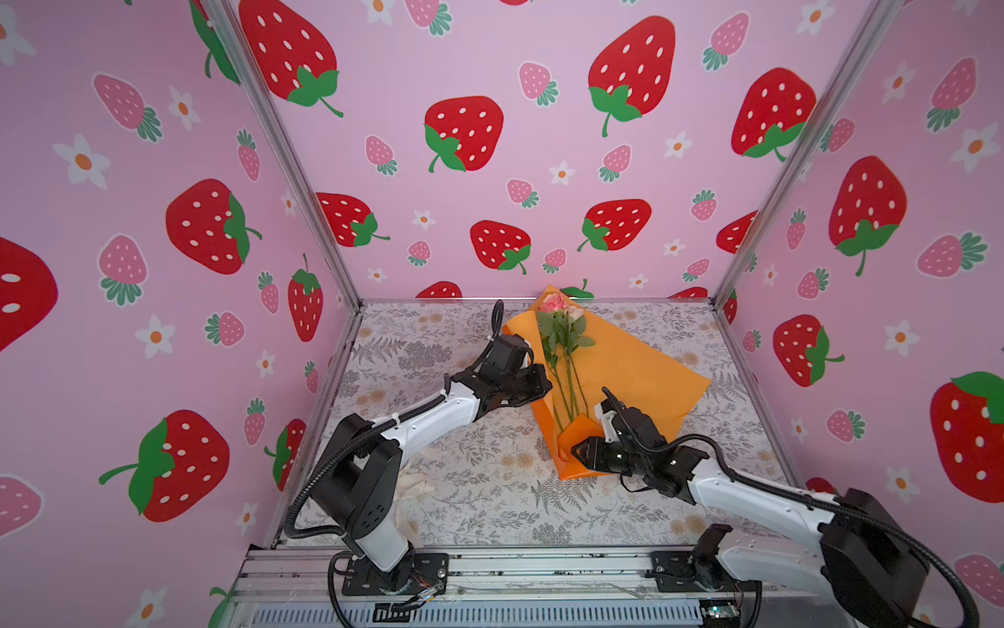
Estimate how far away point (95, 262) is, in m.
0.504
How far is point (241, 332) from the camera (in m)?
0.767
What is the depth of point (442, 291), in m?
1.258
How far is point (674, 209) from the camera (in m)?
1.044
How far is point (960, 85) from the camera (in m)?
0.585
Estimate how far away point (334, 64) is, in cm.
78.2
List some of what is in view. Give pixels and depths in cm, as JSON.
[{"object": "aluminium base rail frame", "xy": [275, 587], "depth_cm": 74.5}]
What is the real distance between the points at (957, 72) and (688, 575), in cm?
95.3
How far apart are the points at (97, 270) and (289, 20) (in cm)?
56.8
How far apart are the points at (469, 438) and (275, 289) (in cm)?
56.8
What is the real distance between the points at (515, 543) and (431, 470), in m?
0.249
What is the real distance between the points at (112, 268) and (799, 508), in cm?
95.3
